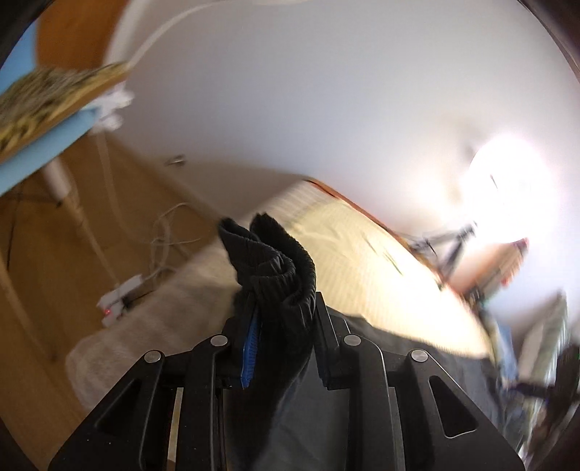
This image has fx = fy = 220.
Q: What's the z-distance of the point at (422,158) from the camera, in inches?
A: Approximately 20.2 inches.
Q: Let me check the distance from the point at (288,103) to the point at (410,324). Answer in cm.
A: Around 63.6 centimeters.
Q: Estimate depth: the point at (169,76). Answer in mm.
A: Estimated at 626 millimeters.
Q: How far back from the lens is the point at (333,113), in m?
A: Close to 0.548 meters.
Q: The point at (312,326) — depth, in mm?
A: Depth: 98 millimeters.
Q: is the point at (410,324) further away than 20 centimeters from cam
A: Yes.
